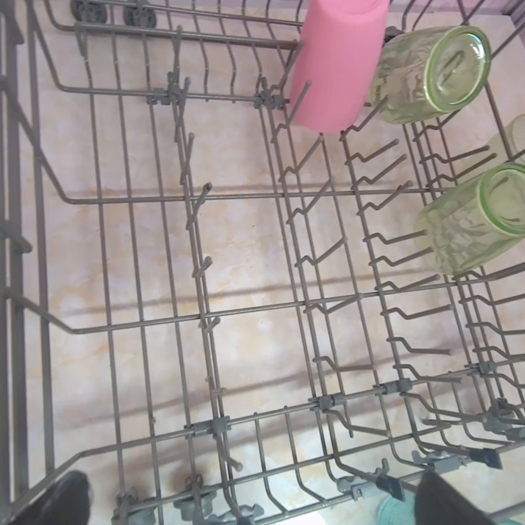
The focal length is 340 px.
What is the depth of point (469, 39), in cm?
29.5
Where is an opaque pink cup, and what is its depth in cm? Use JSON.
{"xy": [342, 32], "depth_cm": 26.5}
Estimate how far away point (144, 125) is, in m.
0.350
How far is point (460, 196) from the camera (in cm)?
31.6
